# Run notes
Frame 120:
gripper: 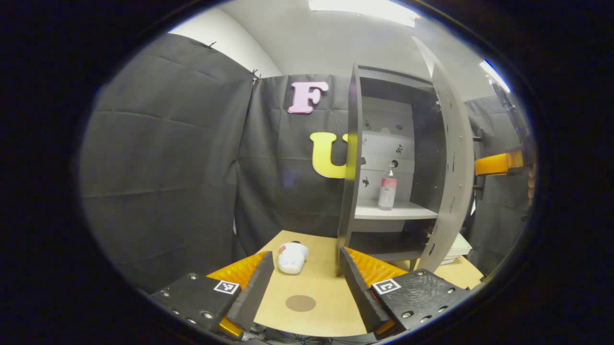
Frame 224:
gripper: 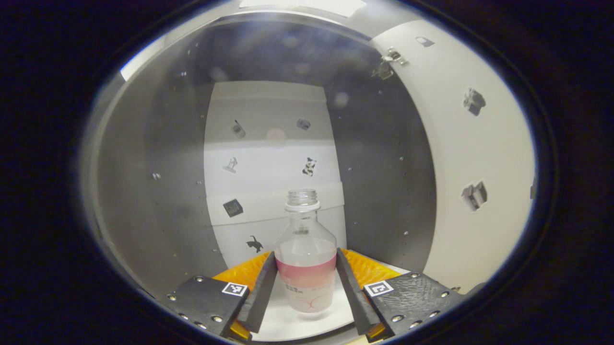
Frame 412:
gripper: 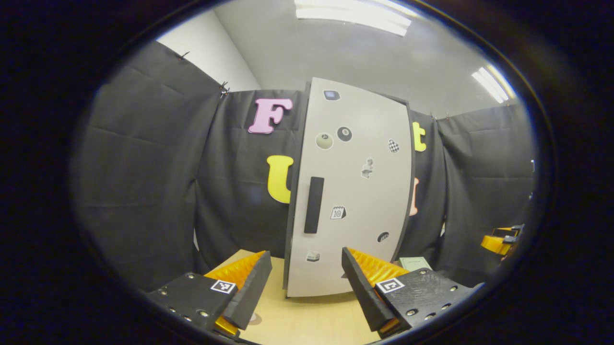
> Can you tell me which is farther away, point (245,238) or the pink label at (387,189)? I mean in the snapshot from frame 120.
point (245,238)
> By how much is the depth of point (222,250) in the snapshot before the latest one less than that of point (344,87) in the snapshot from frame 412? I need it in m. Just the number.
0.164
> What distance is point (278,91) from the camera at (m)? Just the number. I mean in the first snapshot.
1.037
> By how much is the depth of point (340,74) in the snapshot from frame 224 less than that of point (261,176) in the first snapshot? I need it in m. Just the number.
0.667
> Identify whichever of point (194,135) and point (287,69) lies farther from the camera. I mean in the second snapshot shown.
point (287,69)
